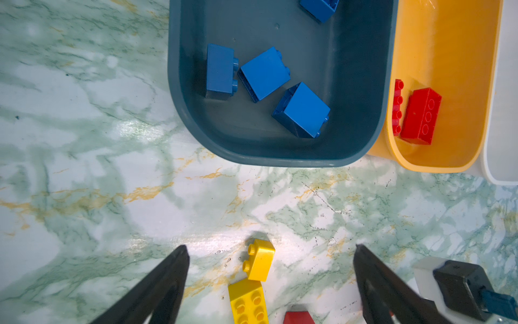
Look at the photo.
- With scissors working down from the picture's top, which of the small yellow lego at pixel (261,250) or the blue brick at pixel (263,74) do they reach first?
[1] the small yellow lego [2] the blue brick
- 2
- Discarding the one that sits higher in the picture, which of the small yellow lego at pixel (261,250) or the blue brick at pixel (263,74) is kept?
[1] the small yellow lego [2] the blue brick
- 1
